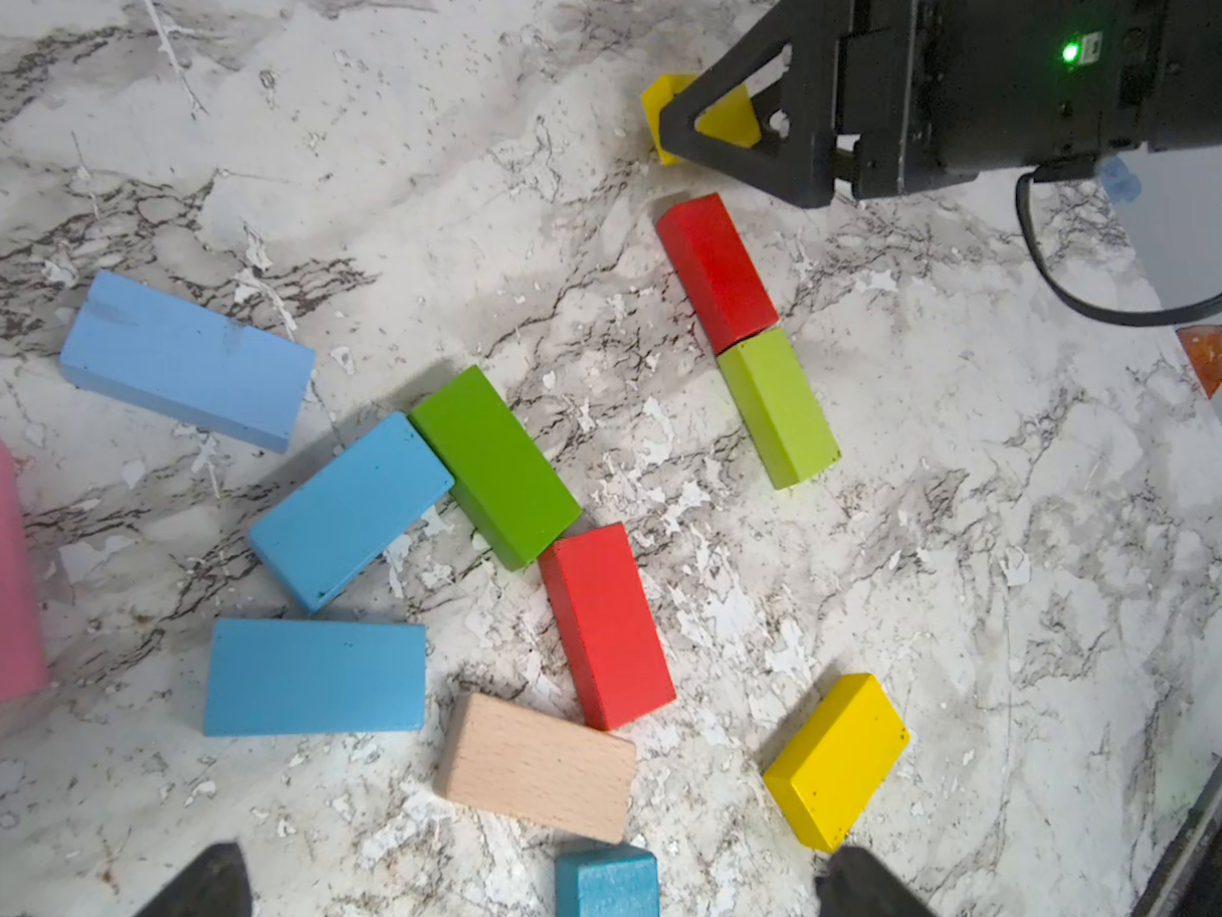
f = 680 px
Prompt: How wide is the red block at (591, 574) from the gripper's point of view (cm)? Just the number.
Response: 3.2

Prompt: How long does the green block at (511, 491) measure from end to end (cm)? Just the number.
Response: 5.9

Prompt: Looking at this photo, is the red block at (591, 574) or the pale blue block at (155, 353) farther from where the picture was taken?
Response: red block

Prompt: Quick check: width of the green block at (511, 491) (cm)? Just the number.
Response: 3.1

Prompt: How wide is the pale blue block at (155, 353) from the gripper's point of view (cm)? Just the number.
Response: 3.0

